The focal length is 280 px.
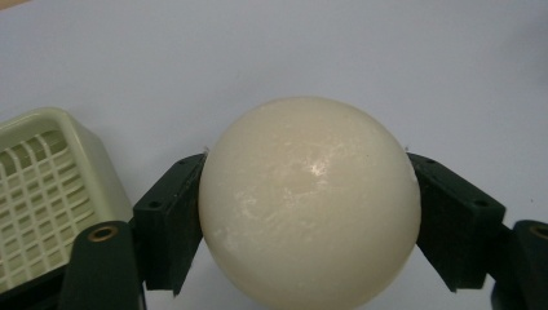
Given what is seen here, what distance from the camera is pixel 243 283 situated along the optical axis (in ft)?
0.229

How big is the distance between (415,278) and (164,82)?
0.723 ft

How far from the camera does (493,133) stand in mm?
201

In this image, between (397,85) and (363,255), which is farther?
(397,85)

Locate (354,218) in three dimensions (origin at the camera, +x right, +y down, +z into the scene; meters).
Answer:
(0.020, 0.016, 0.068)

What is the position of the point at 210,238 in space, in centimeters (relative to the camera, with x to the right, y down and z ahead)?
(-1.7, 2.2, 7.5)

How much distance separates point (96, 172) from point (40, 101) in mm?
114

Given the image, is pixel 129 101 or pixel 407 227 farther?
pixel 129 101

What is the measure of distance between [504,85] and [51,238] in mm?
328

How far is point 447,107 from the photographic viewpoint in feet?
0.693

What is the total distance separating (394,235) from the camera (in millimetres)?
70

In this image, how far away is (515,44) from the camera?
0.794 ft

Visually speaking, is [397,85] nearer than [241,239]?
No

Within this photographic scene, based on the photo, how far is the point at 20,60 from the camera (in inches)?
9.25

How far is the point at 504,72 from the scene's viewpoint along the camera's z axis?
227 mm

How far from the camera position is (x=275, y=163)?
2.91 inches

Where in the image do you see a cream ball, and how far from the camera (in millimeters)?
(308, 206), 69 millimeters

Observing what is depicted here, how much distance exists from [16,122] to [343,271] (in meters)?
0.207
